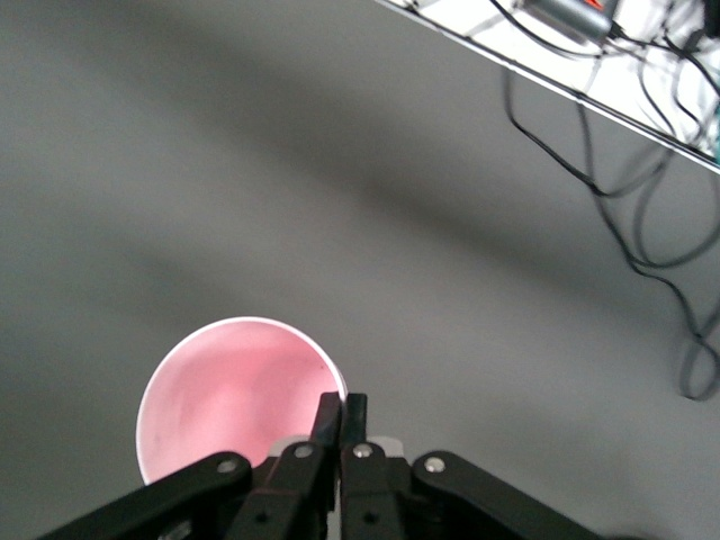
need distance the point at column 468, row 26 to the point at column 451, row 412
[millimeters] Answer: about 433mm
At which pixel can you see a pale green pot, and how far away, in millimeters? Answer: I can't answer that: there isn't a pale green pot in the photo.
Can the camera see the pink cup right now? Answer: yes
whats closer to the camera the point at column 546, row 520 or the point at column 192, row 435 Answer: the point at column 546, row 520
